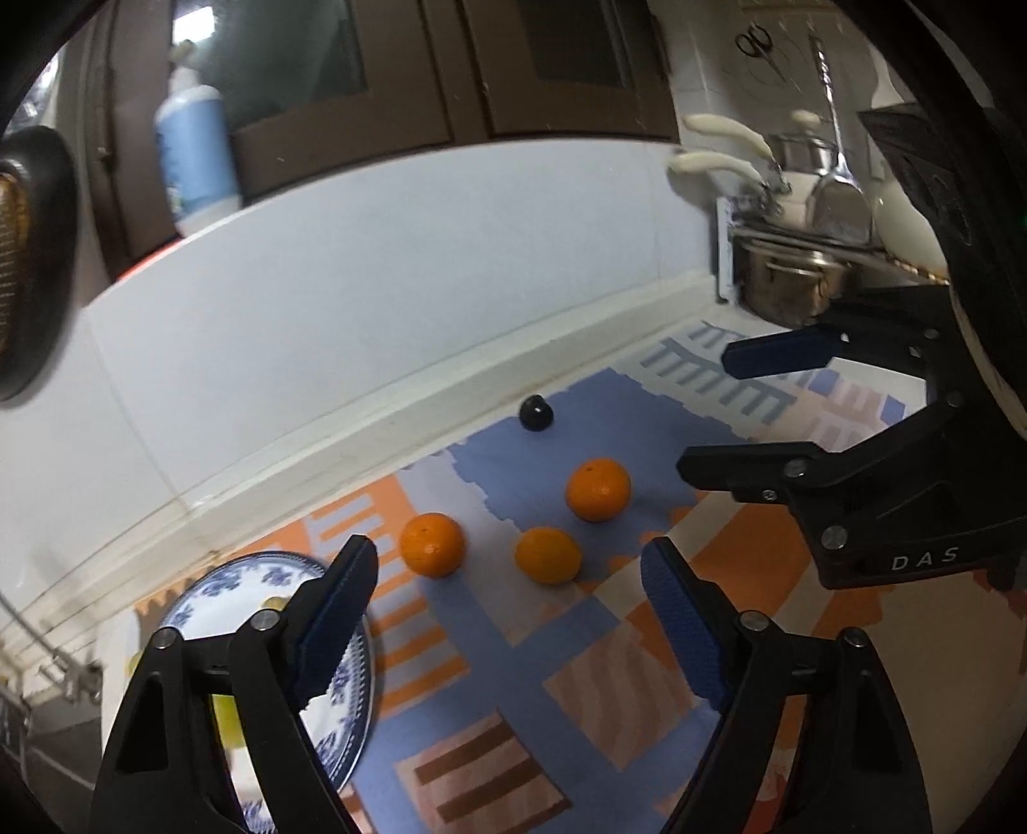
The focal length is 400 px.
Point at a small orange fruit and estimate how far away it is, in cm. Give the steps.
Pixel: (597, 493)
Endpoints: (574, 512), (624, 469)
Size in the image = √((624 − 574)² + (512 − 469)²) = 66 px
Actual size ≈ 4.1 cm
Depth = focal length × actual size / size in the image = 400 × 4.1 / 66 = 24.8 cm
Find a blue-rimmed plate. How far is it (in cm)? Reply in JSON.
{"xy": [219, 604], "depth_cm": 21.8}
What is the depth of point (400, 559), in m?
0.25
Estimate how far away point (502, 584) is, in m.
0.22
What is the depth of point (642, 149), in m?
0.36
